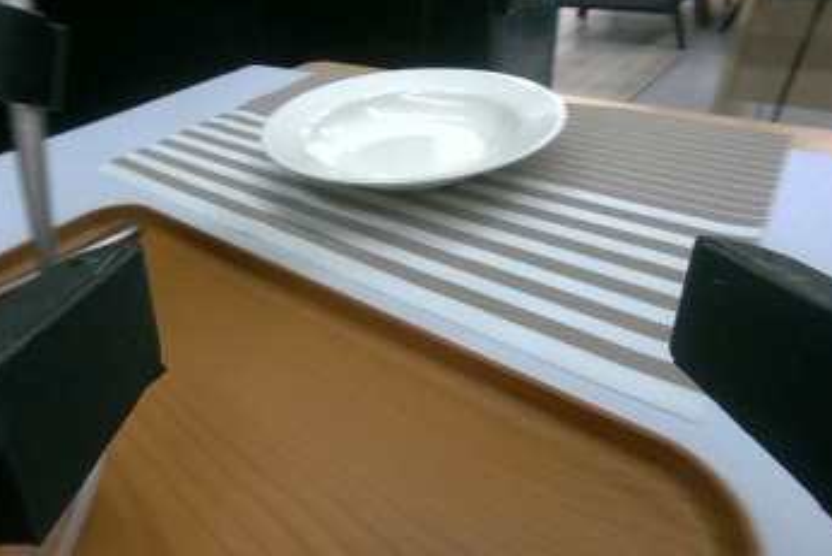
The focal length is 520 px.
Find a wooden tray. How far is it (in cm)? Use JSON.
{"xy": [330, 436], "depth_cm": 19.8}
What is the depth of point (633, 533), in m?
0.16
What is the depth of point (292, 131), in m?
0.39
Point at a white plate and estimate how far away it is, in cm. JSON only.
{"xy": [417, 128], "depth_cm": 42.1}
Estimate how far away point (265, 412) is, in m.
0.21
